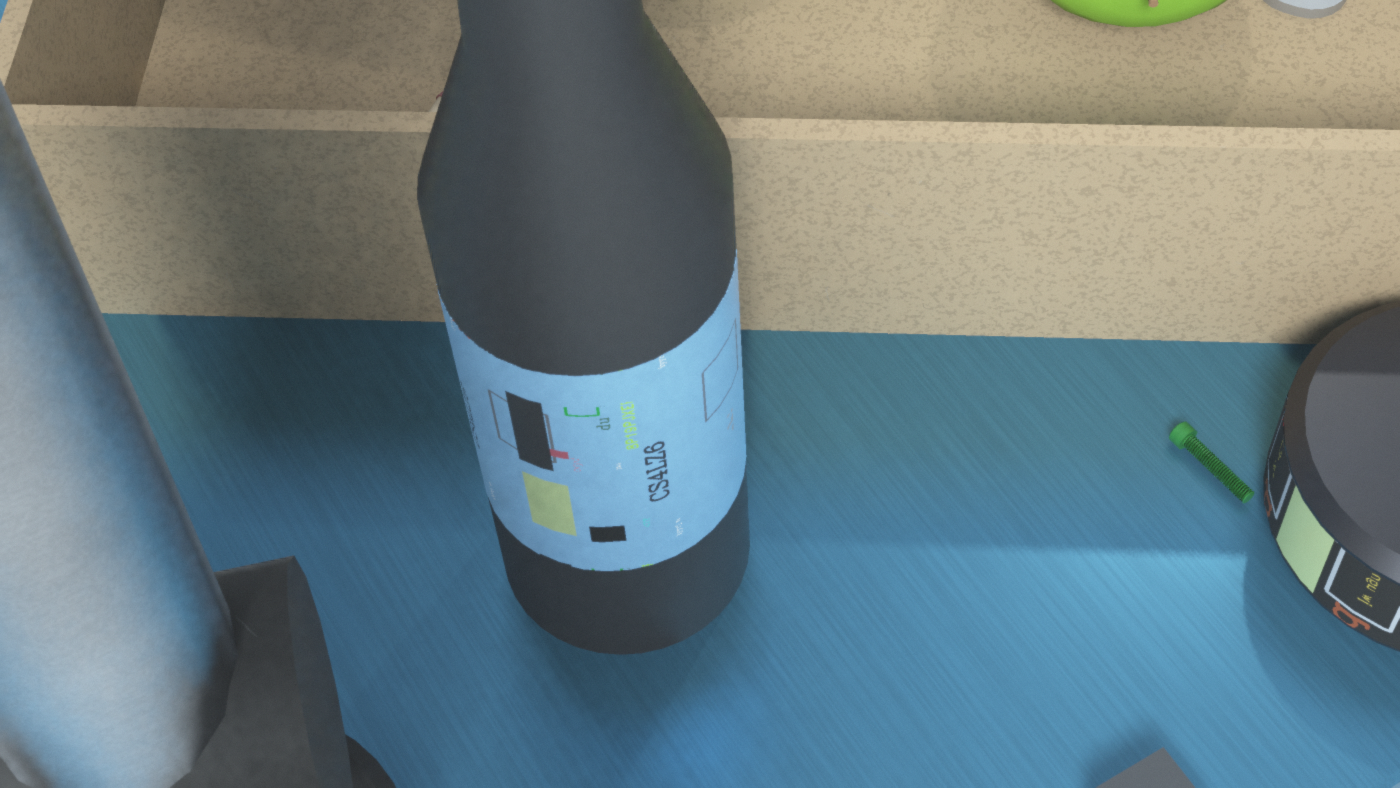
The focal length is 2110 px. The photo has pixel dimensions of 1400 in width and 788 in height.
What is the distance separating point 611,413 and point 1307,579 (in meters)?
0.181

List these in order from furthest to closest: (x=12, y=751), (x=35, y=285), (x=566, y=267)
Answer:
(x=566, y=267)
(x=12, y=751)
(x=35, y=285)

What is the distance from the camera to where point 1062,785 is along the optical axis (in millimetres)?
473

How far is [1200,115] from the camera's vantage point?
57.8cm

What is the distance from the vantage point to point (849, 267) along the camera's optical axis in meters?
0.524

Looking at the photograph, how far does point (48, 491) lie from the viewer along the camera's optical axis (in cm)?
29.3

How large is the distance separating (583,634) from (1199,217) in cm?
17.5

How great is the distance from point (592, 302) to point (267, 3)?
277mm

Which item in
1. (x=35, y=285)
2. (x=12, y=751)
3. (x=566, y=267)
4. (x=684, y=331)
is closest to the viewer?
(x=35, y=285)

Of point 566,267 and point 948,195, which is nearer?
point 566,267

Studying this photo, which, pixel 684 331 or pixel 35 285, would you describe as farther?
pixel 684 331

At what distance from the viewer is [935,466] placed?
1.712 feet

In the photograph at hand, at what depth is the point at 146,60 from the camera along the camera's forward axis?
0.606 metres

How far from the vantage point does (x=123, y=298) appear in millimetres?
554

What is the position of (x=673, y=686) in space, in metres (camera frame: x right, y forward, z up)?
(-0.006, 0.491, -0.068)

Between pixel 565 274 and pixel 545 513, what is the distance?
0.084m

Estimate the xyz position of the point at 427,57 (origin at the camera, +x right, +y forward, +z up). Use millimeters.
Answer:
(-78, 603, 96)

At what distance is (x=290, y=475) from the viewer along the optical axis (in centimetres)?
52.9

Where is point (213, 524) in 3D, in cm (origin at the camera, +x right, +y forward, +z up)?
(-12.0, 52.1, -3.2)

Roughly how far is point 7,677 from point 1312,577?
0.978 ft

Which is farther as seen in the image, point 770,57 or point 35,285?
point 770,57

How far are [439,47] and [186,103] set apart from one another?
7.3 centimetres

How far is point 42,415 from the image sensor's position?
0.285 metres
